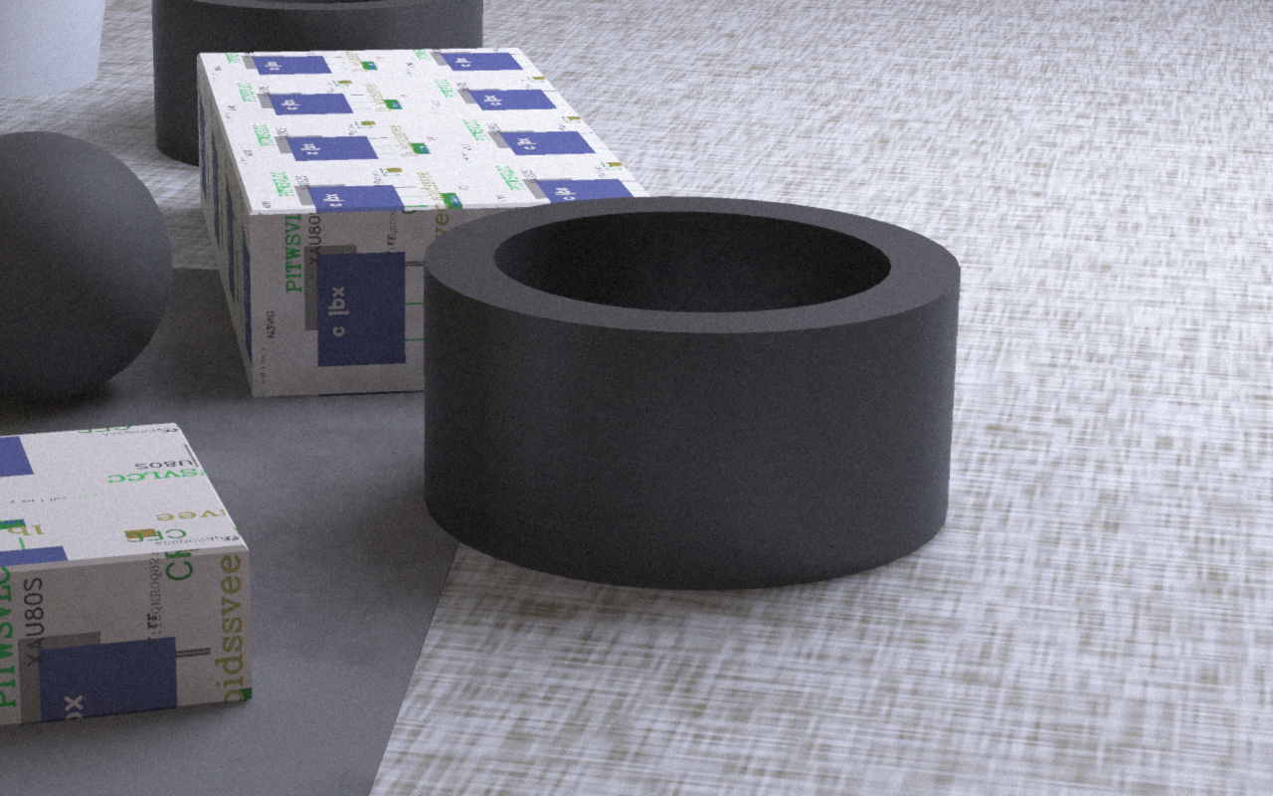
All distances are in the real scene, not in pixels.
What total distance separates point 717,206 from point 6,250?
144 mm

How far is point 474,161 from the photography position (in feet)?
2.169

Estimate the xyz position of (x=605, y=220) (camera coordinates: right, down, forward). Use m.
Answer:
(-0.006, -0.036, 0.590)

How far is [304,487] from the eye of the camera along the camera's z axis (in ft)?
1.877

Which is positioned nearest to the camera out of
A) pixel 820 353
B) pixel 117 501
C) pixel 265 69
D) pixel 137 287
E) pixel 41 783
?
pixel 41 783

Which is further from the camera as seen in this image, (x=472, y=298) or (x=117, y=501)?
(x=472, y=298)

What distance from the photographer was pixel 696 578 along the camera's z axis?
0.522 m

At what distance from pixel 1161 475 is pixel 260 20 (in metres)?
0.331

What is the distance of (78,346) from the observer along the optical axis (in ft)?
1.964

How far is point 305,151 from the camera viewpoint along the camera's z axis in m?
0.667

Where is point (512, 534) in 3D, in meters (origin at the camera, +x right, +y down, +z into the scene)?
(-0.023, 0.025, 0.532)

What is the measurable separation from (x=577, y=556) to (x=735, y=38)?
0.551 meters

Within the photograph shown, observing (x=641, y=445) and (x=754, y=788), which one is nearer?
(x=754, y=788)

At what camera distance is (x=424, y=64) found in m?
0.770

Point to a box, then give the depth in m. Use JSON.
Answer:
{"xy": [369, 195], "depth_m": 0.628}

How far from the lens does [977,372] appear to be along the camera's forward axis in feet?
2.159

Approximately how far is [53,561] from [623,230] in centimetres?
17.4

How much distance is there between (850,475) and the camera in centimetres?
52.5
